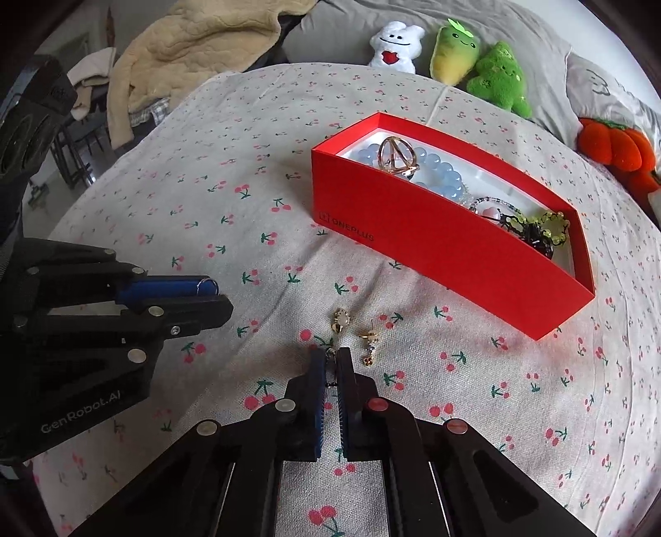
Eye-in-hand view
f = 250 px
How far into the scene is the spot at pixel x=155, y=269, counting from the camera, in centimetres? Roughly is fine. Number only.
14
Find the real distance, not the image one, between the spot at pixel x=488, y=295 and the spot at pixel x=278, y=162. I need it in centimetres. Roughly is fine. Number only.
19
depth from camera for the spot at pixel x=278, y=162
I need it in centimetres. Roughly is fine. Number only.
20
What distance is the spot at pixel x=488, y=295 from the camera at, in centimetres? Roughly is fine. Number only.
13
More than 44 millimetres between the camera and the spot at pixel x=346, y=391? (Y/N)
Y.
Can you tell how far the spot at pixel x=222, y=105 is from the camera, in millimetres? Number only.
370
